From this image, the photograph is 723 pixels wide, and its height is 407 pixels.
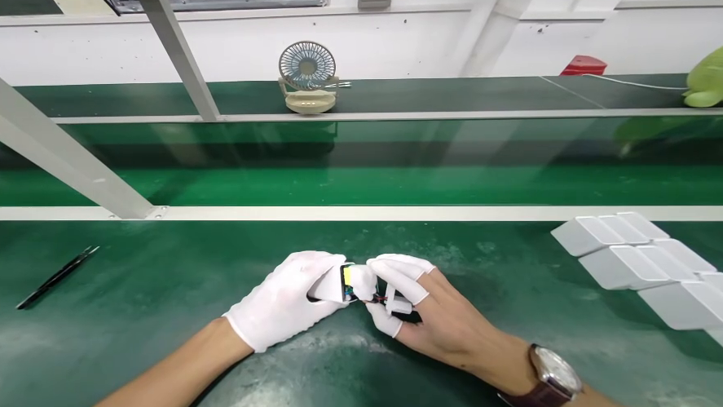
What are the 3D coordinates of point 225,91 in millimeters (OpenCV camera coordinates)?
(-531, -581, 894)

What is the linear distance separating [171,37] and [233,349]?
74.3 centimetres

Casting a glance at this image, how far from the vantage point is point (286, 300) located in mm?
262

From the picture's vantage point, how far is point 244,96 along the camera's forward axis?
92.7cm

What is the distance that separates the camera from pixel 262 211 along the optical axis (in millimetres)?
402

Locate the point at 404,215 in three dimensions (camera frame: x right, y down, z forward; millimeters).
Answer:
(64, 25, 417)

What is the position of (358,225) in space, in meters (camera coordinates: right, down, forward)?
(-0.009, 0.049, 0.441)

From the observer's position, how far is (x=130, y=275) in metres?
0.33

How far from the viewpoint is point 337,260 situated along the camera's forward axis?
315 mm

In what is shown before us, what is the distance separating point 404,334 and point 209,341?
19.4cm

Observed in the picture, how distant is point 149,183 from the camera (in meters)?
0.47

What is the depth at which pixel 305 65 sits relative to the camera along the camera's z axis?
625mm

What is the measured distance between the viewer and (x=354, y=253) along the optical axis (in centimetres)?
39.7

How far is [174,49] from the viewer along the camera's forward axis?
476 millimetres

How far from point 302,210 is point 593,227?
42.4 cm
